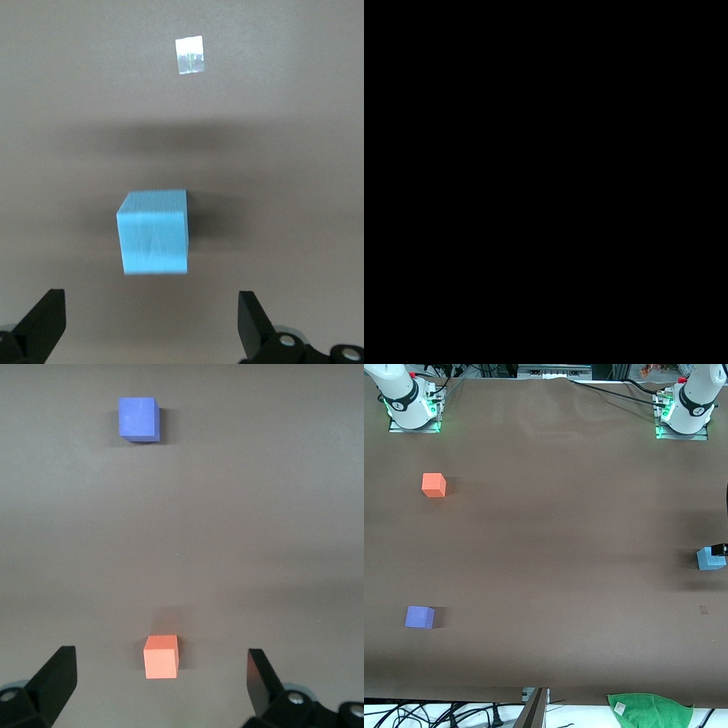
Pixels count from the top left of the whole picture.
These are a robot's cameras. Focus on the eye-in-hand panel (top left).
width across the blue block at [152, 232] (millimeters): 63
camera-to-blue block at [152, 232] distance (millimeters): 263
